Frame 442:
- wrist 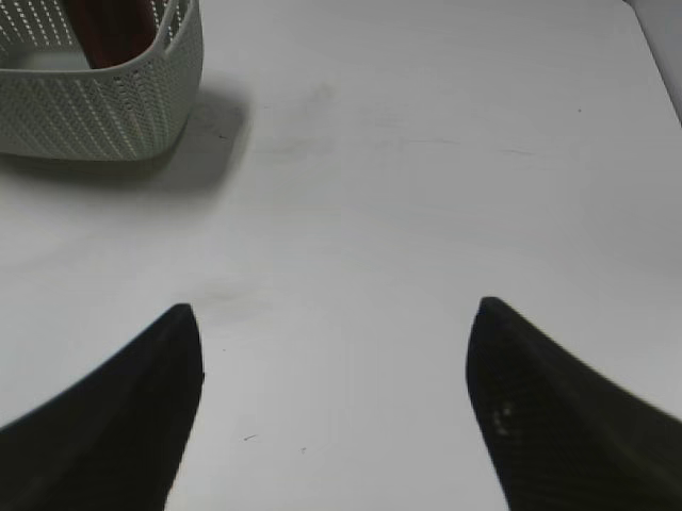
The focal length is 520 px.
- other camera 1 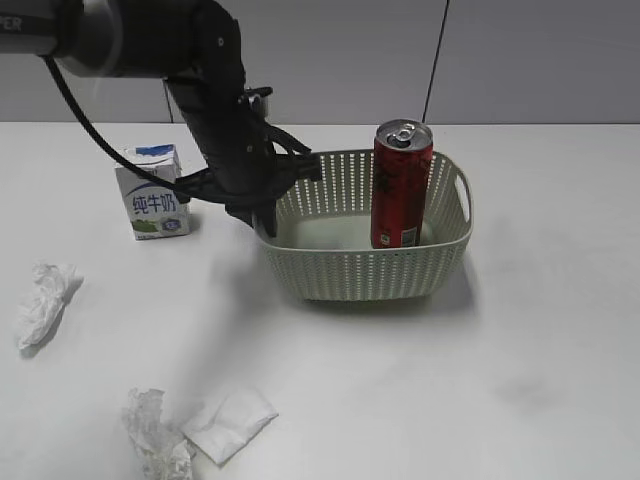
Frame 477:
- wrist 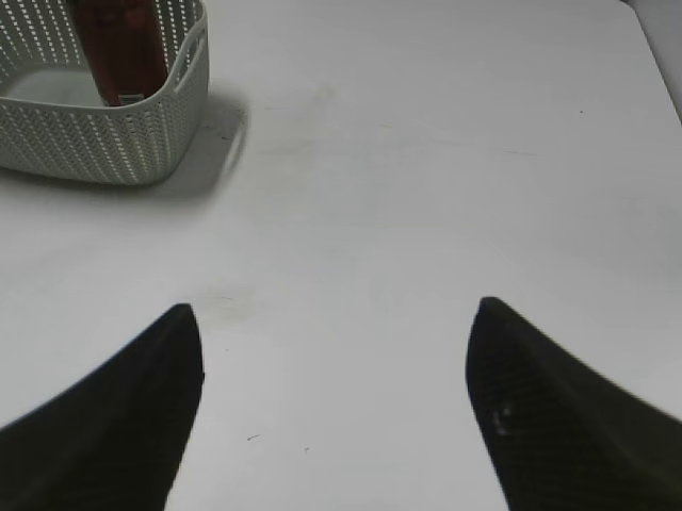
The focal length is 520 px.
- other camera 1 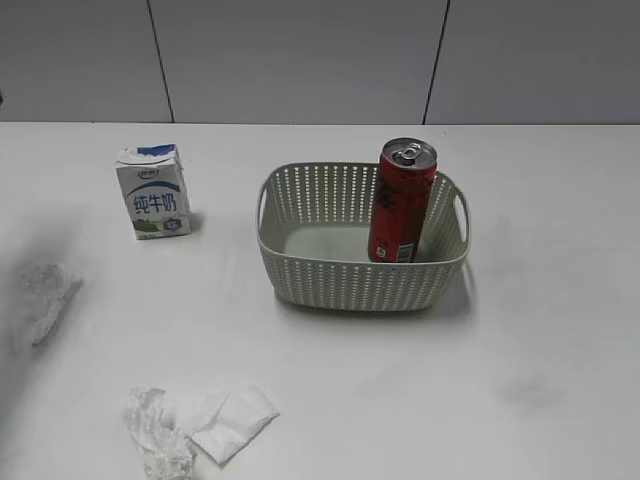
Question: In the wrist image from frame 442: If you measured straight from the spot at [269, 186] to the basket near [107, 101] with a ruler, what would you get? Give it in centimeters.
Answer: 13.2 centimeters

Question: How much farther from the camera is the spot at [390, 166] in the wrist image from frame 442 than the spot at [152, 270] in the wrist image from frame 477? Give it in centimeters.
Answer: 6.5 centimeters

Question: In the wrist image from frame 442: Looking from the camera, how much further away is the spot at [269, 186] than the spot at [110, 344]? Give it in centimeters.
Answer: 8.1 centimeters

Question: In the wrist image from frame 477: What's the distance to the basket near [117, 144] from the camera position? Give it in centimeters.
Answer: 35.4 centimeters

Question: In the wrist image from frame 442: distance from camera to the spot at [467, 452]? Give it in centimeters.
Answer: 30.2 centimeters

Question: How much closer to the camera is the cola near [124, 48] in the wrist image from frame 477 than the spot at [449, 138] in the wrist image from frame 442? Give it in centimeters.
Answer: 9.7 centimeters

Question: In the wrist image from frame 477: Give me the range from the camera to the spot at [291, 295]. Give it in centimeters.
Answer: 35.9 centimeters

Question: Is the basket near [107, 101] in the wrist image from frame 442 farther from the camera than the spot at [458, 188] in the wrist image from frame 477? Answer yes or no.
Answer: no

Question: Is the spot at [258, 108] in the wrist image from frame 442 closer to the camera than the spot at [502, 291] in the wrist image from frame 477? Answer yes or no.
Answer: no

